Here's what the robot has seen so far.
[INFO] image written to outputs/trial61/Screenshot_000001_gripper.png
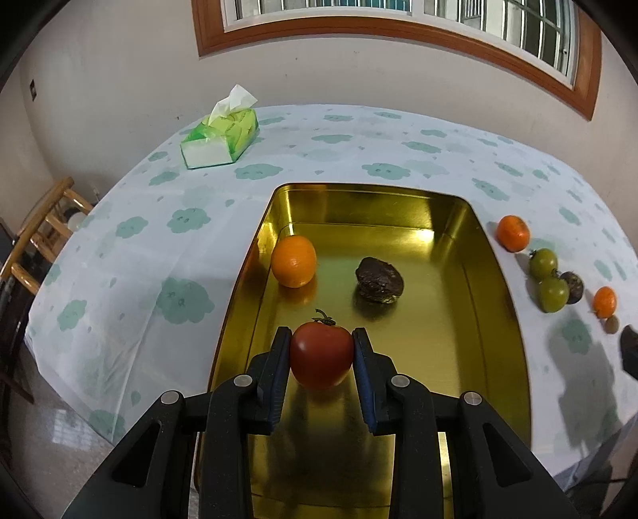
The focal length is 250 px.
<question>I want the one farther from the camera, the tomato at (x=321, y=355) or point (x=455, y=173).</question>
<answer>point (x=455, y=173)</answer>
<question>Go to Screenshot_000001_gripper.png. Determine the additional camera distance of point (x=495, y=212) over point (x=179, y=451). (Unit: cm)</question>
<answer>20.5 centimeters</answer>
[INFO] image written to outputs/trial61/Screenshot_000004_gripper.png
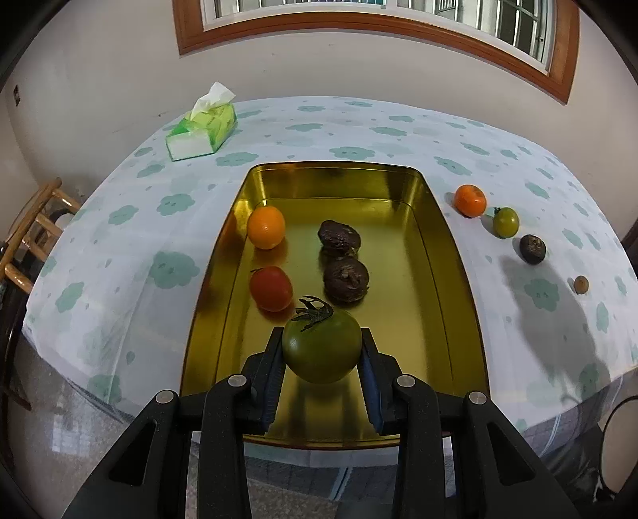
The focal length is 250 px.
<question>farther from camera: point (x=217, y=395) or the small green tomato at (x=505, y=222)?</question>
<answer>the small green tomato at (x=505, y=222)</answer>
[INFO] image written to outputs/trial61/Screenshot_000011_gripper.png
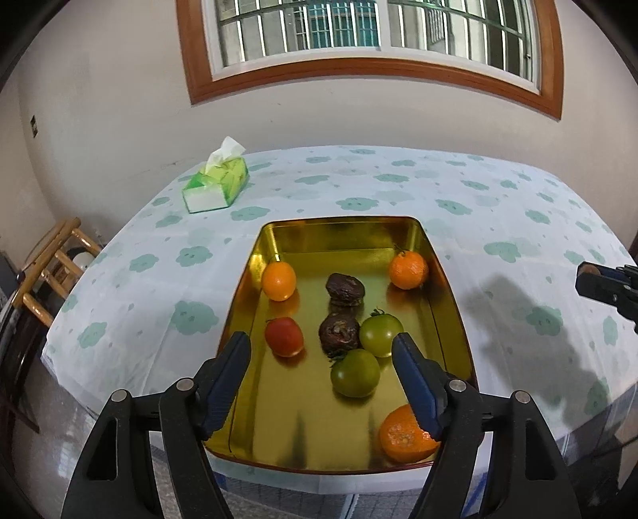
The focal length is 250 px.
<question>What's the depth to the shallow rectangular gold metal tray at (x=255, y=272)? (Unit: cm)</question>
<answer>23.9 centimeters</answer>
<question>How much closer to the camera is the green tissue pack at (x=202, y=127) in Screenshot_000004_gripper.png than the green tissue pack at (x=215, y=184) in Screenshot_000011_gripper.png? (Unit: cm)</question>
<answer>6.7 centimeters</answer>
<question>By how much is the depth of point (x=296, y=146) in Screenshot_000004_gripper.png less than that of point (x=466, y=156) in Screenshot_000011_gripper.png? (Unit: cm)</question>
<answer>21.0 centimeters</answer>
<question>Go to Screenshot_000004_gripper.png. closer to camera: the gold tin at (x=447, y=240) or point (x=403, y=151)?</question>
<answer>the gold tin at (x=447, y=240)</answer>
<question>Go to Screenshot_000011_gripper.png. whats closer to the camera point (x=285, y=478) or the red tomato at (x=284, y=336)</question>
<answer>point (x=285, y=478)</answer>
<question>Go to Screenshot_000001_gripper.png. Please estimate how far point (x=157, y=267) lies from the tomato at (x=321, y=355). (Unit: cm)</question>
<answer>20.7 centimeters</answer>
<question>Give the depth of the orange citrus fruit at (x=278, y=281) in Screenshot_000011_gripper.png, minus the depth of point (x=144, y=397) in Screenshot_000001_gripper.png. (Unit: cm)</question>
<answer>9.4 centimeters</answer>
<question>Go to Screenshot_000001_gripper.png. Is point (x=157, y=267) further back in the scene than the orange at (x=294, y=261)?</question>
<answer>yes</answer>
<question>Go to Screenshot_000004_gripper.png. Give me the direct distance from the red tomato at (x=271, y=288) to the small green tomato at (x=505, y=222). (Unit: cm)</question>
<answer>25.9 centimeters</answer>
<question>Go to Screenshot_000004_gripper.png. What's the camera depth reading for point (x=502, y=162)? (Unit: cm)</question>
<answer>36.0 centimeters</answer>
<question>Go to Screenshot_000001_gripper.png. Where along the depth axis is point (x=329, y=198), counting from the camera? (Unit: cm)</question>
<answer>20.8 centimeters</answer>
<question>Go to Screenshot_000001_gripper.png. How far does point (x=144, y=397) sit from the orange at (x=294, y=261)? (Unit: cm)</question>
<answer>16.3 centimeters</answer>
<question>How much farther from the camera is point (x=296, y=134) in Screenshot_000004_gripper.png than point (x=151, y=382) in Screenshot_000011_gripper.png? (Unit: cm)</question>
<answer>19.3 centimeters</answer>
